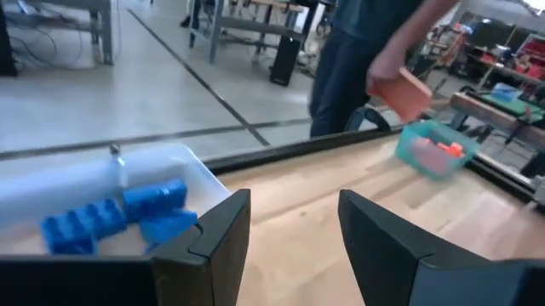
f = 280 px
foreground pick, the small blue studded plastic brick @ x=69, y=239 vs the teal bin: small blue studded plastic brick
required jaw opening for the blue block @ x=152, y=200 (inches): 1.2
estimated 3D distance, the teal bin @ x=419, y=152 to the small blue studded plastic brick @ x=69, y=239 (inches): 24.1
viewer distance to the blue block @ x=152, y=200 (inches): 11.0
